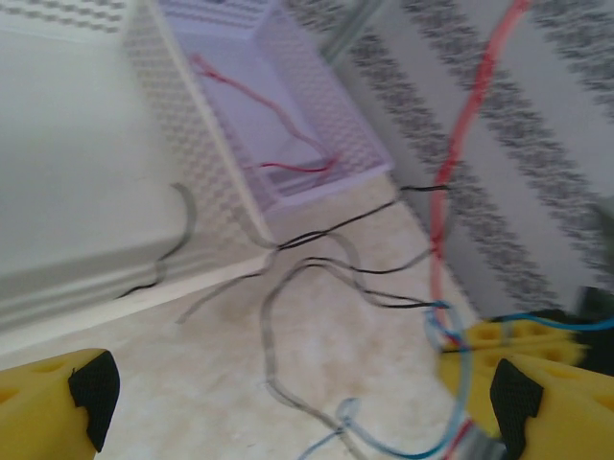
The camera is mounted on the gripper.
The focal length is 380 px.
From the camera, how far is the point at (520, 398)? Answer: Roughly 3.3in from the viewpoint.
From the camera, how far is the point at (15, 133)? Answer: Roughly 12.8in from the viewpoint.
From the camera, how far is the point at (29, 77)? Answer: Roughly 14.0in from the viewpoint.
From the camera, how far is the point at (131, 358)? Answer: Roughly 11.8in from the viewpoint.
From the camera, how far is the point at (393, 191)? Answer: Roughly 27.2in from the viewpoint.
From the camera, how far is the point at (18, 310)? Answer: Roughly 10.5in from the viewpoint.
